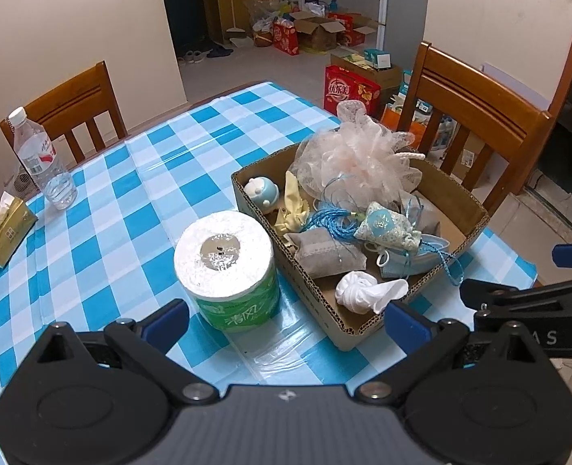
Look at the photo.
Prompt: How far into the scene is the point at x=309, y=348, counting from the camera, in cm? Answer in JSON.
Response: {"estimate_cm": 32.3}

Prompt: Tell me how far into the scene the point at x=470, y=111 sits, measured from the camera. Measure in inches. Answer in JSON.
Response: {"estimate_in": 23.3}

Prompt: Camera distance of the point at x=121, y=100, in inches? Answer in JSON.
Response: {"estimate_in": 68.4}

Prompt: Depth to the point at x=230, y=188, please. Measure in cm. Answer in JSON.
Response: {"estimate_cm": 48.4}

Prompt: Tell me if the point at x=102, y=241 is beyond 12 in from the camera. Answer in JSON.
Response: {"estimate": true}

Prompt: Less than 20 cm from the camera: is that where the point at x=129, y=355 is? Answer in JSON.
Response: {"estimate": true}

